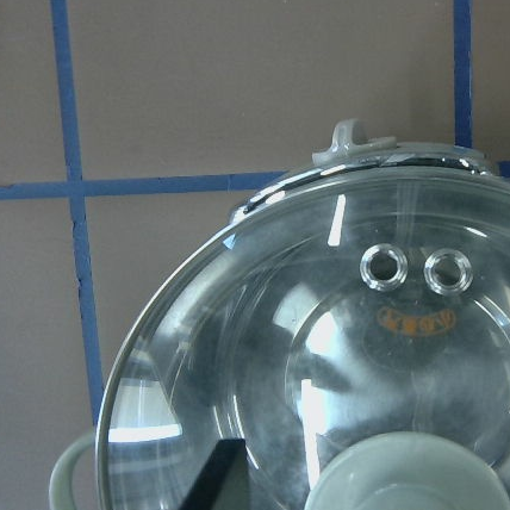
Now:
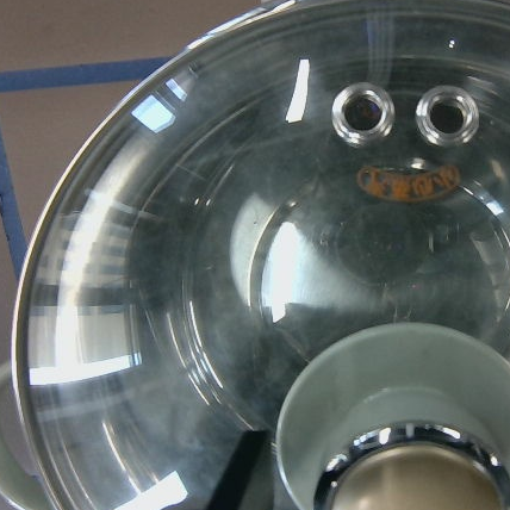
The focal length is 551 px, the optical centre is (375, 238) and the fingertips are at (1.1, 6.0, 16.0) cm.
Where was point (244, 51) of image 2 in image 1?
[296, 209]
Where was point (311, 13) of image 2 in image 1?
[349, 187]
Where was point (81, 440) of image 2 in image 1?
[138, 494]
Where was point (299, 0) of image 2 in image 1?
[341, 173]
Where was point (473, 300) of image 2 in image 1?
[479, 404]
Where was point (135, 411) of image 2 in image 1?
[177, 475]
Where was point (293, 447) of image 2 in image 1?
out of view
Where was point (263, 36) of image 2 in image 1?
[312, 200]
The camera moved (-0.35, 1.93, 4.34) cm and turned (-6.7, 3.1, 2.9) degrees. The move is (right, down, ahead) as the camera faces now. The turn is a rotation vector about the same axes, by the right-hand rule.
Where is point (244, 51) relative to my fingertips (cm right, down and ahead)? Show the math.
Same point in image 1: (296, 209)
Lens distortion: small
With the camera's turn undone = (296, 209) rotated by (6.7, -3.1, -2.9) degrees = (261, 148)
Shift in y = 148 − 51 = 97 px
Pixels from centre = 148 − 238 = -90 px
Depth = (focal length × move down − pixels from centre × move ahead) / shift = (551 × 1.93 − (-90) × 4.34) / 97 = (1063.43 − (-390.6)) / 97 = 1454.03 / 97 = 15.0 cm
Right of the camera = (x − centre x) × depth / focal length = (244 − 375) × 15.0 / 551 = -3.6 cm
Down from the camera = (y − centre y) × depth / focal length = (51 − 238) × 15.0 / 551 = -5.1 cm
Offset = (right, down, depth) − fingertips = (-3.6, -5.1, 15.0) − (1.1, 6.0, 16.0) = (-4.7, -11.1, -1.0) cm
Would closing now pinch that exact spot? no
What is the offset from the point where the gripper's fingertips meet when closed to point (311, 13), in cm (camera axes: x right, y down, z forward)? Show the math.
Same point in image 1: (349, 187)
Lens distortion: small
With the camera's turn undone = (349, 187) rotated by (6.7, -3.1, -2.9) degrees = (314, 123)
Shift in y = 123 − 13 = 110 px
Pixels from centre = 123 − 238 = -115 px
Depth = (focal length × move down − pixels from centre × move ahead) / shift = (551 × 1.93 − (-115) × 4.34) / 110 = (1063.43 − (-499.1)) / 110 = 1562.53 / 110 = 14.2 cm
Right of the camera = (x − centre x) × depth / focal length = (311 − 375) × 14.2 / 551 = -1.6 cm
Down from the camera = (y − centre y) × depth / focal length = (13 − 238) × 14.2 / 551 = -5.8 cm
Offset = (right, down, depth) − fingertips = (-1.6, -5.8, 14.2) − (1.1, 6.0, 16.0) = (-2.7, -11.8, -1.8) cm
Would closing now pinch that exact spot? no
